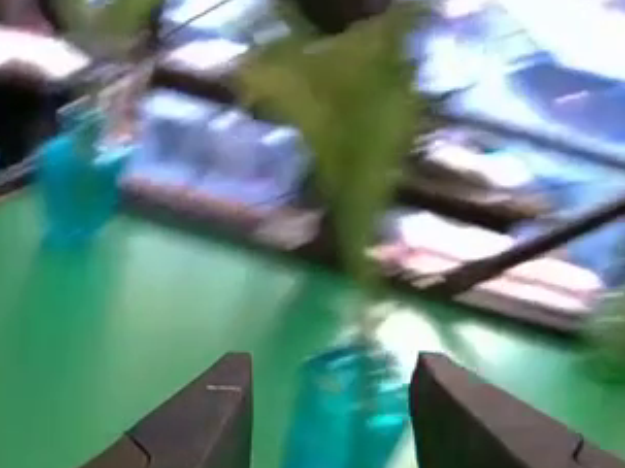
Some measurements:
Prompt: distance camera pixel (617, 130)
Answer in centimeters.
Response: 287.4 cm

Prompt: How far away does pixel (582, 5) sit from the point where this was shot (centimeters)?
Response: 272.4 cm

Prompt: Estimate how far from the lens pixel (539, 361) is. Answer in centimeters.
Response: 69.2 cm

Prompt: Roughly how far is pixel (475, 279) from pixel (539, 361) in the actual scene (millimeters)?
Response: 123 mm

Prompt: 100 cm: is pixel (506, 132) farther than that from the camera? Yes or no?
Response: yes

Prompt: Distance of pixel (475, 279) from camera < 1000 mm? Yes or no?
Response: yes

